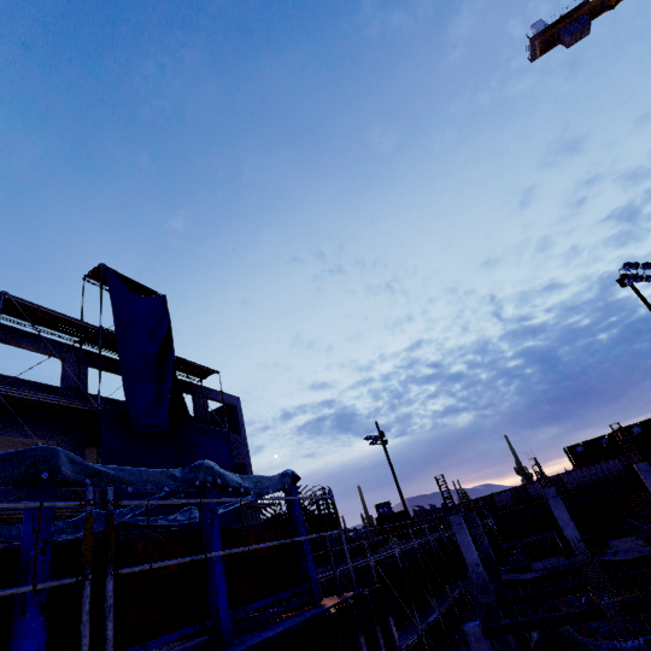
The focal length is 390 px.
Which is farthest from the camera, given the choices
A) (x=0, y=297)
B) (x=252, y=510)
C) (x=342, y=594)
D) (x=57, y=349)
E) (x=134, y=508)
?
(x=252, y=510)

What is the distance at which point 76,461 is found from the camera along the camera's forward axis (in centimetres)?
312

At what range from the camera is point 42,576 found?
8.42 ft

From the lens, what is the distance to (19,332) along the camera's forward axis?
15595mm

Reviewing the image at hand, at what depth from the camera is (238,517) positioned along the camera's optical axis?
19189 millimetres

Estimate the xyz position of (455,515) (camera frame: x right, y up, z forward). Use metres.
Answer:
(7.16, -10.62, 21.48)

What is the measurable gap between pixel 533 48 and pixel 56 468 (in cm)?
6573

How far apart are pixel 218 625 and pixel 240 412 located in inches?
936

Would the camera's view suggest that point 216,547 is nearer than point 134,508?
Yes

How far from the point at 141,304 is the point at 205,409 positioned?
7506mm

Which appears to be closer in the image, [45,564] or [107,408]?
[45,564]

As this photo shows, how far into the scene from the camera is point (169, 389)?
725 inches

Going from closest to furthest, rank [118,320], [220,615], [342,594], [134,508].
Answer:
[220,615] → [134,508] → [342,594] → [118,320]

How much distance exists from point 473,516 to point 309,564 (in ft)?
79.3

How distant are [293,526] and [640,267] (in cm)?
2924

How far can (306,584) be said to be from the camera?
515cm

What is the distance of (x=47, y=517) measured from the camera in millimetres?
2769

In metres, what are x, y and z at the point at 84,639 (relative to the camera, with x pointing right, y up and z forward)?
(-1.58, -2.07, 2.36)

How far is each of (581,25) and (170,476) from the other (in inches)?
2559

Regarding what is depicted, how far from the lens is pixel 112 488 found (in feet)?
9.92

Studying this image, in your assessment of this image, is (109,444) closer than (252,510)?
Yes

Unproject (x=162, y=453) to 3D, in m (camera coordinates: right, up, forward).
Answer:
(-7.47, -5.87, 16.90)

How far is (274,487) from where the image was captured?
543cm
